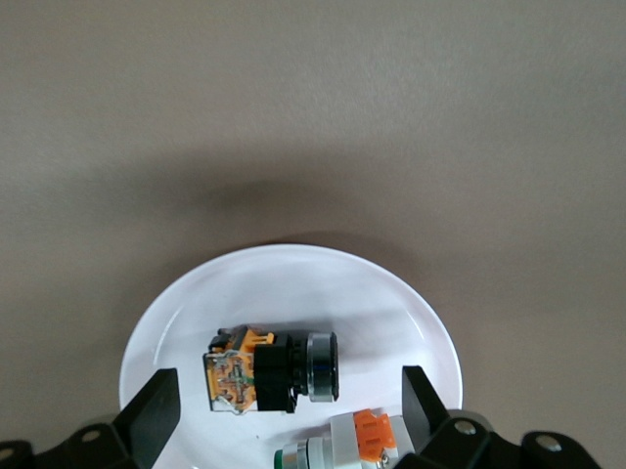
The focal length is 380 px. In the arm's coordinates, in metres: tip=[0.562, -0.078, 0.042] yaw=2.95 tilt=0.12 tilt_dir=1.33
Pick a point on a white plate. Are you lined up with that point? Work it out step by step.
White plate: pixel (290, 285)
Spot straight below the gripper: (295, 322)
Gap right in the picture ≈ -0.002 m
Gap up in the picture ≈ 0.023 m
Picture right, in the arm's axes = (cos(yaw), sin(yaw)) = (cos(2.95), sin(2.95)) = (-0.982, 0.190)
Picture up, in the arm's axes = (-sin(yaw), cos(yaw)) = (-0.190, -0.982)
Move = gap right × picture right + gap up × picture up = -0.002 × (-0.982, 0.190) + 0.023 × (-0.190, -0.982) = (-0.002, -0.023) m
Goal = tip + move = (0.562, -0.078) + (-0.002, -0.023) = (0.560, -0.101) m
Length of the move = √((-0.002)² + (-0.023)²) = 0.023 m
Lined up (within 0.02 m)? 0.023 ≥ 0.02, so no
